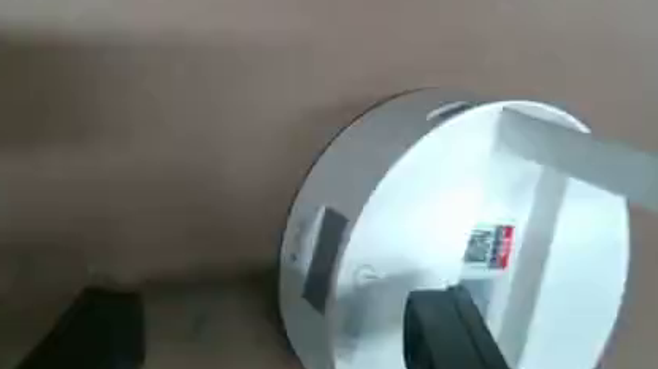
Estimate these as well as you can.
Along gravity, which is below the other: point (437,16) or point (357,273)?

point (437,16)

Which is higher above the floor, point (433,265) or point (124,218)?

point (433,265)

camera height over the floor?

approximately 0.173 meters

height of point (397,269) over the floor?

approximately 0.036 meters

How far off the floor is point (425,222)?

approximately 0.035 meters

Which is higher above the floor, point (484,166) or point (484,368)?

point (484,368)

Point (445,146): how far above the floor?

approximately 0.035 meters

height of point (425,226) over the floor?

approximately 0.035 meters

